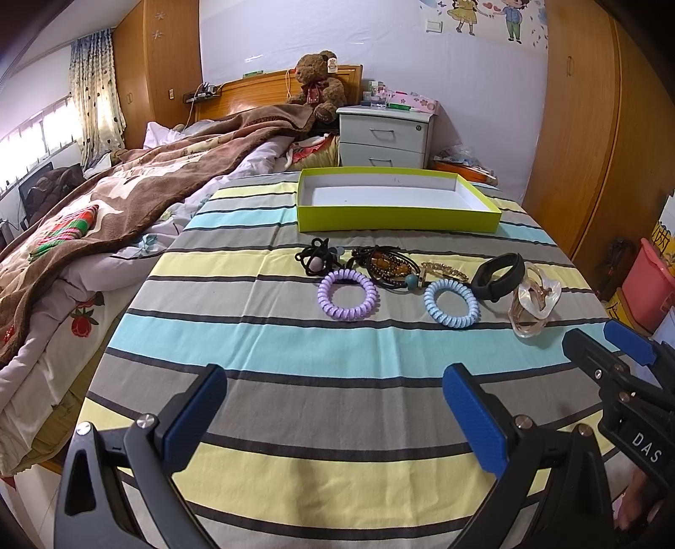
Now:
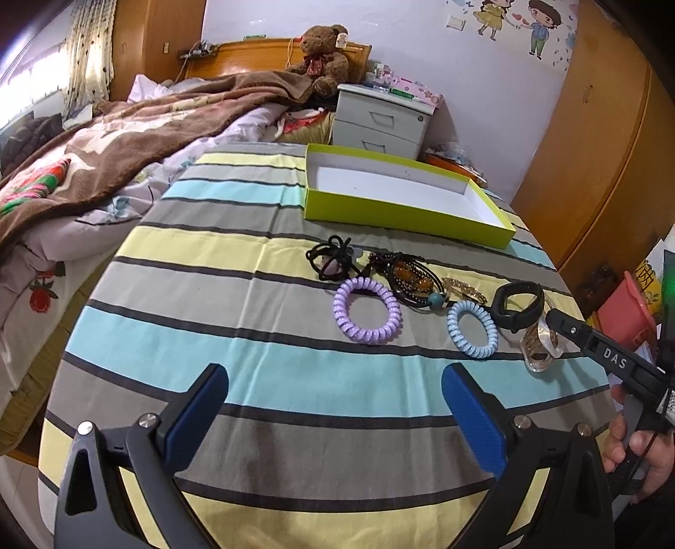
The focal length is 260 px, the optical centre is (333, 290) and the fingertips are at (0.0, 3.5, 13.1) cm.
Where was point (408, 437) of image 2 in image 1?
[379, 396]
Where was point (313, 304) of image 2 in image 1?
[302, 294]
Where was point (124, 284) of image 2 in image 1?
[155, 295]
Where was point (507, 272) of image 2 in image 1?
[494, 252]
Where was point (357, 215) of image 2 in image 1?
[344, 222]
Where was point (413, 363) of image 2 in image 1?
[387, 334]
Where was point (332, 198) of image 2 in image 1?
[320, 210]
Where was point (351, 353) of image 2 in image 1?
[331, 329]
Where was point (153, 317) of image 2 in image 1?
[178, 315]
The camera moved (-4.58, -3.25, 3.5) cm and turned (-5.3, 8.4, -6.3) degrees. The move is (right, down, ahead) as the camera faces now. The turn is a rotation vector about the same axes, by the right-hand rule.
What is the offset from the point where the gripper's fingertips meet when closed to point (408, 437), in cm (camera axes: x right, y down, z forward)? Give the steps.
In image 1: (379, 396)
Lens distortion: too large to triangulate
Depth ≈ 13.6 cm
Right of the camera ≈ 4.5 cm
Down from the camera ≈ 9.0 cm
From the fingertips = (right, down, depth) - fingertips = (4.5, 9.0, 13.6) - (0.0, 3.5, 13.1) = (4.5, 5.5, 0.5) cm
Is that point where the fingertips would close? no
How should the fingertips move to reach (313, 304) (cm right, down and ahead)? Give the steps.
In image 1: (302, 294)
Lens distortion: small
With the camera's turn undone = (302, 294) rotated by (5.3, -8.4, 6.3) degrees = (263, 264)
Shift in x = 263 - 313 = -50 px
Pixels from centre = 263 - 333 = -70 px
Depth = (focal length * move right - pixels from centre * move ahead) / shift = (260 * (-4.58) - (-70) * 3.5) / (-50) = (-1190.8 - (-245)) / (-50) = -945.8 / (-50) = 18.9 cm
Right of the camera = (x - centre x) * depth / focal length = (313 - 333) * 18.9 / 260 = -1.5 cm
Down from the camera = (y - centre y) * depth / focal length = (304 - 290) * 18.9 / 260 = 1.0 cm
From the fingertips = (right, down, depth) - fingertips = (-1.5, 1.0, 18.9) - (0.0, 3.5, 13.1) = (-1.5, -2.5, 5.8) cm
Is that point where the fingertips would close? no
